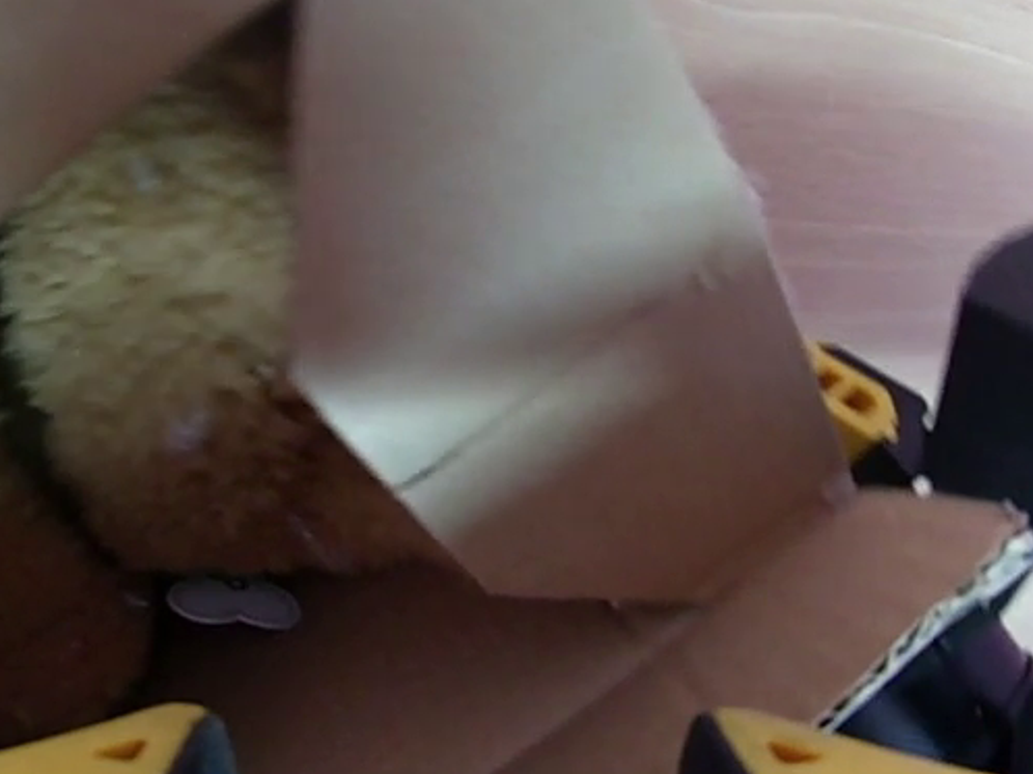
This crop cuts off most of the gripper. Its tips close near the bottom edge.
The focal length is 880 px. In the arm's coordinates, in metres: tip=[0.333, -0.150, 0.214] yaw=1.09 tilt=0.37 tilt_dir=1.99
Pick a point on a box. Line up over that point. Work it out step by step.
Box: pixel (581, 353)
Where the gripper would land: (303, 354)
Error right in the picture ~ 0.026 m
Error up in the picture ~ 0.037 m
Picture right, in the arm's axes = (cos(yaw), sin(yaw)) = (cos(1.09), sin(1.09)) = (0.462, 0.887)
Picture up, in the arm's axes = (-sin(yaw), cos(yaw)) = (-0.887, 0.462)
Move = error right * picture right + error up * picture up = 0.026 * (0.462, 0.887) + 0.037 * (-0.887, 0.462) = (-0.021, 0.040) m
Target = tip + move = (0.333, -0.150) + (-0.021, 0.040) = (0.312, -0.110) m
Length of the move = sqrt((-0.021)**2 + 0.040**2) = 0.045 m
Lined up before the move (within 0.02 m)? 0.045 >= 0.02, so no
